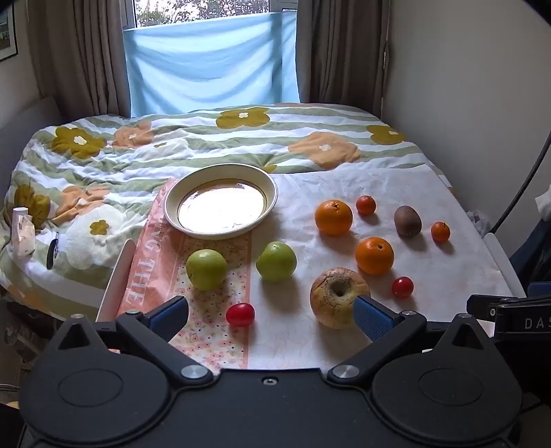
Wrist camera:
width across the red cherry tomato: 3.6 cm
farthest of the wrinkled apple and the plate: the plate
